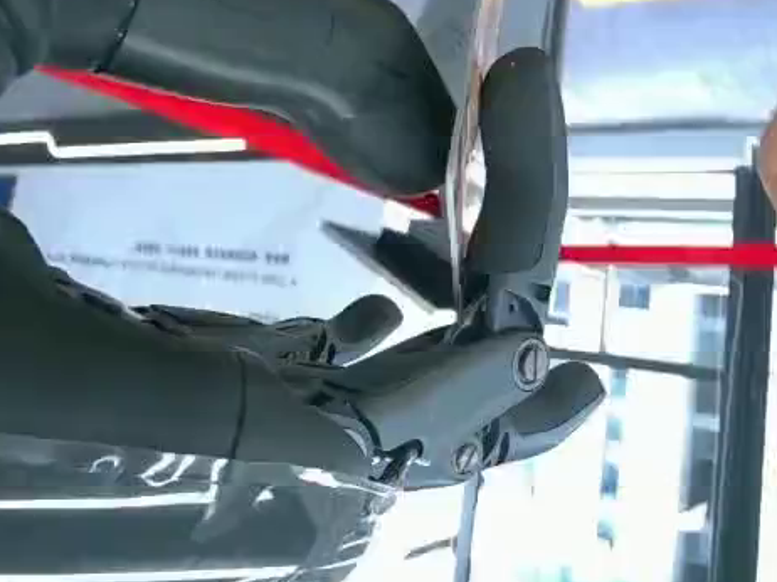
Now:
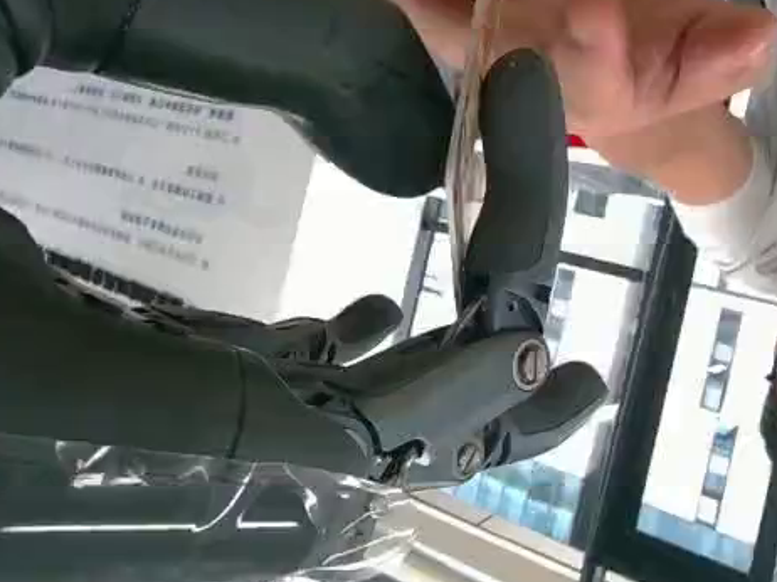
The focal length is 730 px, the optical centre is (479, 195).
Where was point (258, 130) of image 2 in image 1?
[307, 261]
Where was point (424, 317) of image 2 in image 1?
hidden
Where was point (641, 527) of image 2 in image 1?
out of view
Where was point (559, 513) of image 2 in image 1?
out of view
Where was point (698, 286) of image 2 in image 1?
[765, 377]
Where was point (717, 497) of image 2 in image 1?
out of view
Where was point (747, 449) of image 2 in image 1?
out of view
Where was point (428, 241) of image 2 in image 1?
hidden
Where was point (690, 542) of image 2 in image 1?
out of view
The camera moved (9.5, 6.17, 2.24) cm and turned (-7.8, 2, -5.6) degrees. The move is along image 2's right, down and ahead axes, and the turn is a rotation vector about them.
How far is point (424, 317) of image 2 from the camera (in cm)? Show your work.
In image 1: hidden, so can't triangulate
Depth ~ 383.5 cm
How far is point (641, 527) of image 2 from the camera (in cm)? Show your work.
In image 1: out of view, so can't triangulate
Depth ~ 333.6 cm
